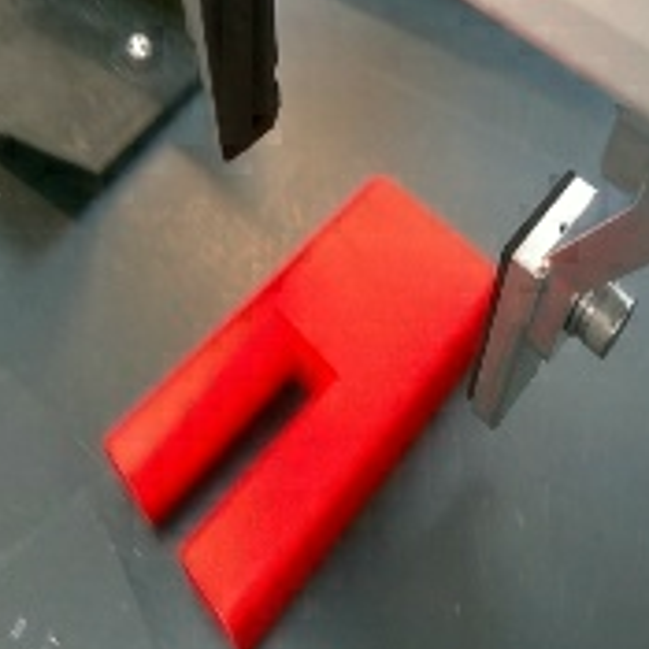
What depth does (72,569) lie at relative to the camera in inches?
5.64

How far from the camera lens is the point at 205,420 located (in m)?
0.145

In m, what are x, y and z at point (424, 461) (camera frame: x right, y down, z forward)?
(0.027, 0.028, 0.155)

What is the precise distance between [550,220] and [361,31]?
0.526 ft

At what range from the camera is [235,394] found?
0.149 metres

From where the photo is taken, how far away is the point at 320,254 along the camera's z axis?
16.5cm

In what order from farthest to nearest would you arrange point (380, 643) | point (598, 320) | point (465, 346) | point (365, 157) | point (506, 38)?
1. point (506, 38)
2. point (365, 157)
3. point (465, 346)
4. point (380, 643)
5. point (598, 320)

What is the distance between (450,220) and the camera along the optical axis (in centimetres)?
19.8

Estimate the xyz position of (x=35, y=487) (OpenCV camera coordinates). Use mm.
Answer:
(-78, 33, 154)

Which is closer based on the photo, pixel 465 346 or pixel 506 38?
pixel 465 346

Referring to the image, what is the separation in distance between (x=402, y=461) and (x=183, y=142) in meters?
0.126

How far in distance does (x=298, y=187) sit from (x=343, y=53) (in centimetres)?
6.4

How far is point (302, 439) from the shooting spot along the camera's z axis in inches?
5.40

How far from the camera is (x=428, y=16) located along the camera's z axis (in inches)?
10.17

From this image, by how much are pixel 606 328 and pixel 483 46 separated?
162 millimetres

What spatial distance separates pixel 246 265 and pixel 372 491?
7.6 centimetres

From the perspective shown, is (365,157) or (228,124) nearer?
(228,124)

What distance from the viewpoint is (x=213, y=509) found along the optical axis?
15.1cm

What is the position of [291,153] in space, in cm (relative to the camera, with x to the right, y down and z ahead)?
(-1.2, -4.7, 21.6)

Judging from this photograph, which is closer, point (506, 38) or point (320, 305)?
point (320, 305)

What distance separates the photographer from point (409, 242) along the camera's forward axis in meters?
0.166

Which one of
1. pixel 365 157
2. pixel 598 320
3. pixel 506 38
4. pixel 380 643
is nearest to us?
pixel 598 320

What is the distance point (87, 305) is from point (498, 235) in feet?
0.444
